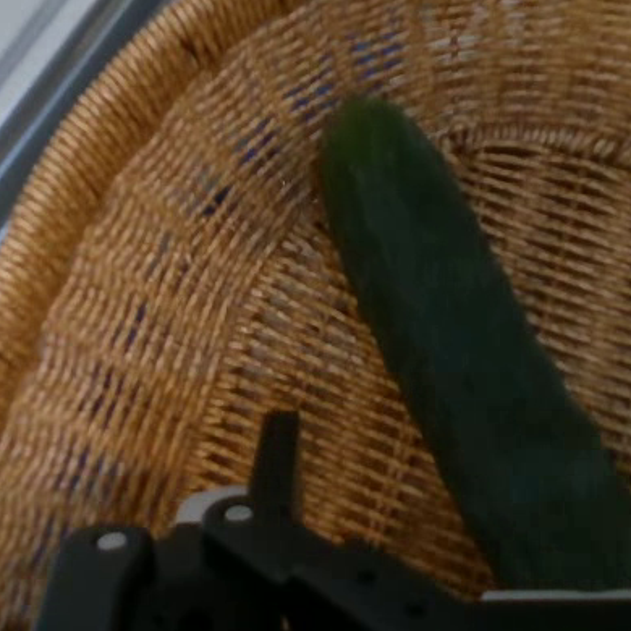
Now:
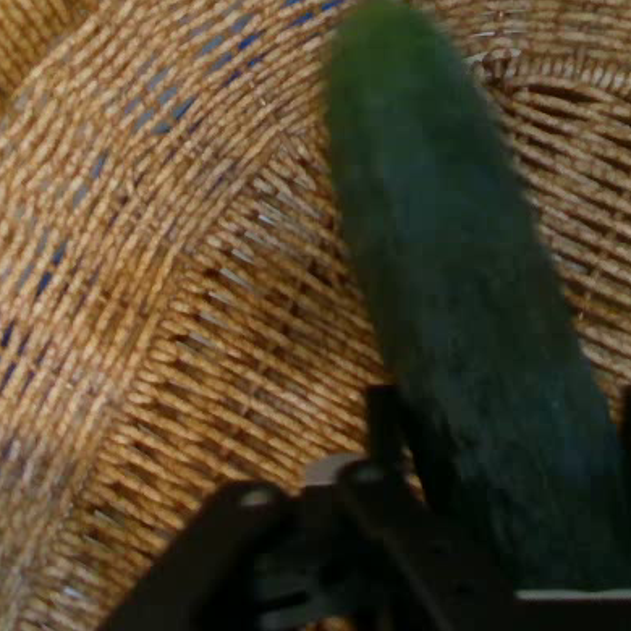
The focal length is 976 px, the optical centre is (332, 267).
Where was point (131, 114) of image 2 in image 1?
[185, 202]
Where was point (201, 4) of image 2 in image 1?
[231, 115]
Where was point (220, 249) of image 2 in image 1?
[262, 298]
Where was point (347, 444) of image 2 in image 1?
[377, 438]
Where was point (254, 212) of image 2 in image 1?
[285, 267]
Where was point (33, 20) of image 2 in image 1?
[117, 141]
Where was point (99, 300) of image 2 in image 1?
[173, 346]
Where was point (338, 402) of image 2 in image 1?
[367, 405]
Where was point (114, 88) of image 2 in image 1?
[172, 183]
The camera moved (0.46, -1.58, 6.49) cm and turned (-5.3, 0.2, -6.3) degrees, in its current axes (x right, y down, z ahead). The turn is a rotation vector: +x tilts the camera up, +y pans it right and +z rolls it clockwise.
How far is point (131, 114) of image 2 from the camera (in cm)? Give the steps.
Same point in image 1: (185, 202)
Lens distortion: small
With the camera's turn undone = (185, 202) rotated by (5.3, -0.2, 6.3) degrees = (193, 94)
Parallax in x = 193 - 131 = 62 px
Pixels from centre = 193 - 332 = -139 px
Depth = (focal length × move right - pixels from centre × move ahead) / parallax = (976 × 0.46 - (-139) × 6.49) / 62 = (448.96 - (-902.11)) / 62 = 1351.07 / 62 = 21.8 cm
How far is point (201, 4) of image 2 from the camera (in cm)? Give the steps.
Same point in image 1: (231, 115)
Lens distortion: small
With the camera's turn undone = (231, 115) rotated by (5.3, -0.2, 6.3) degrees = (248, 10)
Parallax in x = 248 - 201 = 47 px
Pixels from centre = 248 - 332 = -84 px
Depth = (focal length × move right - pixels from centre × move ahead) / parallax = (976 × 0.46 - (-84) × 6.49) / 47 = (448.96 - (-545.16)) / 47 = 994.12 / 47 = 21.2 cm
